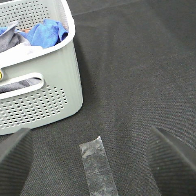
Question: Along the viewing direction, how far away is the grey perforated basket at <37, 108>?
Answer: By my estimate, the grey perforated basket at <37, 108> is 37.3cm from the camera.

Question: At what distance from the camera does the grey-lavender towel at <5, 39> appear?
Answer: The range from the camera to the grey-lavender towel at <5, 39> is 43.3cm.

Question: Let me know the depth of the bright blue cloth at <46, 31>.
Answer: The z-distance from the camera to the bright blue cloth at <46, 31> is 49.1cm.

